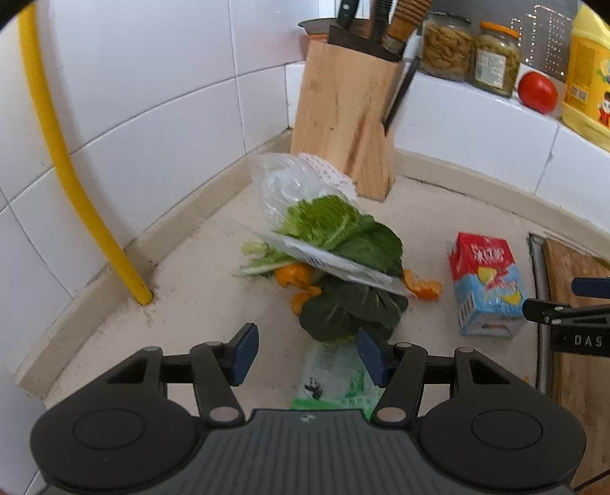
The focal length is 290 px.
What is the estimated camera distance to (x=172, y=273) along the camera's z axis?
0.305 m

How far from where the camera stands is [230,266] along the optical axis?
1.020 feet

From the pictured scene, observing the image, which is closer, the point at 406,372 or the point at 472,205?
the point at 406,372

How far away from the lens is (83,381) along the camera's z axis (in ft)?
0.674

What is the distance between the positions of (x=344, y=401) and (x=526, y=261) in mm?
301

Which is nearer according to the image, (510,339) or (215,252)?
(510,339)

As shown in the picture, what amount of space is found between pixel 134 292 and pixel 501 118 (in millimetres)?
525

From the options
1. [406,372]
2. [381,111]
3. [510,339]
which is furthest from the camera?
[381,111]

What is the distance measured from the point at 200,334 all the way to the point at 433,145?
0.418m

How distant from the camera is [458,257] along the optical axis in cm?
27.5

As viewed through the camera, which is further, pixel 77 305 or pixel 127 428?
pixel 77 305

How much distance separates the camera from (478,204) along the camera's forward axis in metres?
0.383

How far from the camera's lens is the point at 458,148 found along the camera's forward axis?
373 millimetres

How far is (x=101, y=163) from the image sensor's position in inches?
8.61

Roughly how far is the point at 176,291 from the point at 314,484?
0.287m

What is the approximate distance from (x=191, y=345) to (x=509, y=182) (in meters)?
0.490

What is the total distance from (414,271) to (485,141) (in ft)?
0.820

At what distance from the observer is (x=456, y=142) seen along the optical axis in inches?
14.52

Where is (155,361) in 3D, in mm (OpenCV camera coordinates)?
(-51, 33, 82)

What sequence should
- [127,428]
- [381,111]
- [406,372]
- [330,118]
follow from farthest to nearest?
[330,118], [381,111], [406,372], [127,428]

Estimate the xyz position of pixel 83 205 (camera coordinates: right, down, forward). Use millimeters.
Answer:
(-207, -53, 200)

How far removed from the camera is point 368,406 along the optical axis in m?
0.195

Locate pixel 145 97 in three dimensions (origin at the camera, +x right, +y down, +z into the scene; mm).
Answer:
(-173, -177, 231)
